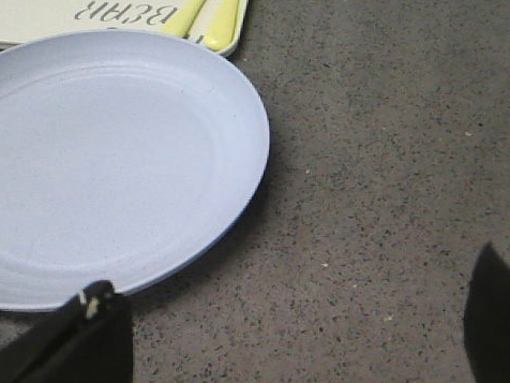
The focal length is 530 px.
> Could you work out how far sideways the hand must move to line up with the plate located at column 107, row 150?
Left: 12.4 centimetres.
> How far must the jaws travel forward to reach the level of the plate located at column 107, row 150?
24.2 centimetres.
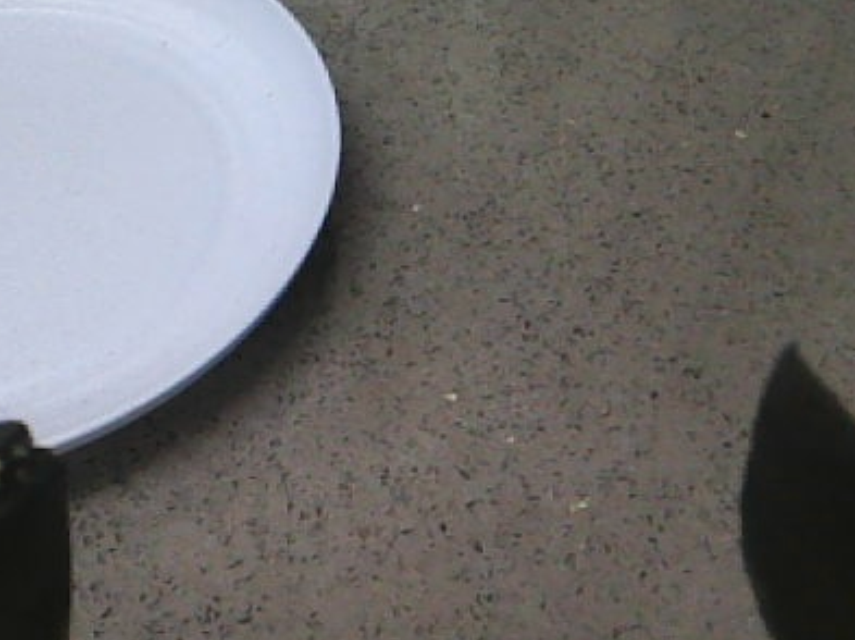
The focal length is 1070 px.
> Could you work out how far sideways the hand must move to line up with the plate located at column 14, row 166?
Left: 12.6 centimetres.
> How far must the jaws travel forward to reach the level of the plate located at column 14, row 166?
24.1 centimetres.
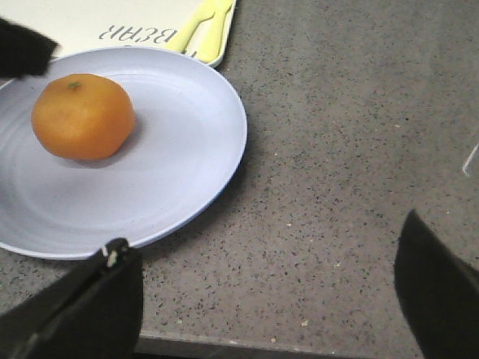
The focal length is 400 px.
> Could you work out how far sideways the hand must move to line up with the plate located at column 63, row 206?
Left: 15.5 centimetres.
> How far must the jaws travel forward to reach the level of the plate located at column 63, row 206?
18.0 centimetres.
